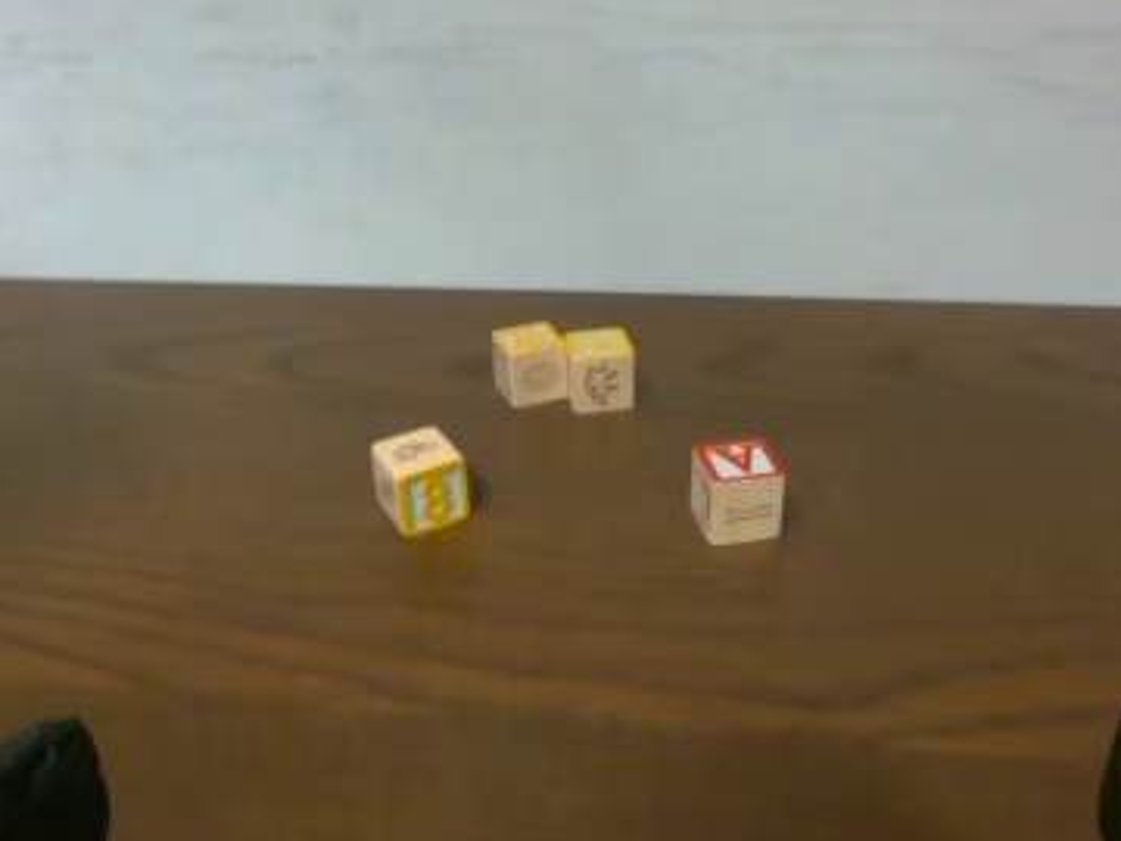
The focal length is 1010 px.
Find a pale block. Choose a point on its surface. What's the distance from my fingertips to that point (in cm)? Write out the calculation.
Where the fingertips would meet: at (580, 800), depth ~ 9.5 cm
Pale block: at (415, 459), depth ~ 39.8 cm
Forward = object depth - fingertip depth = 39.8 - 9.5 = 30.3 cm
Right of the fingertips ~ -6.5 cm
Down from the fingertips ~ -2.3 cm
Total distance = sqrt(forward**2 + right**2 + down**2) = sqrt(30.3**2 + (-6.5)**2 + (-2.3)**2) = 31.1 cm
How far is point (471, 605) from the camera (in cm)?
37.1
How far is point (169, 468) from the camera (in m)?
0.455
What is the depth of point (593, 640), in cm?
35.3
